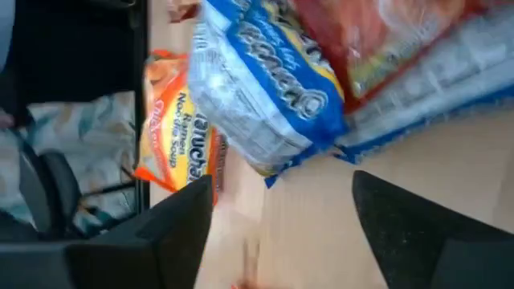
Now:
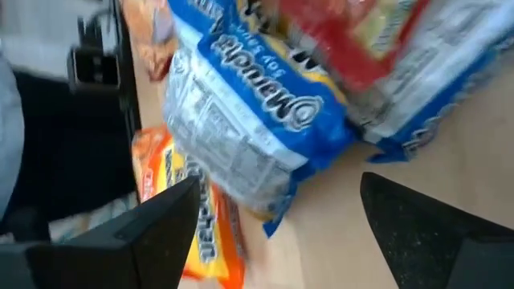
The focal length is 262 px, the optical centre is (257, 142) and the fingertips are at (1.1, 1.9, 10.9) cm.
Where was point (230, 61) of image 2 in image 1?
[254, 53]
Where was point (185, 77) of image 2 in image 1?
[210, 54]
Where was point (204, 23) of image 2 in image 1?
[230, 10]
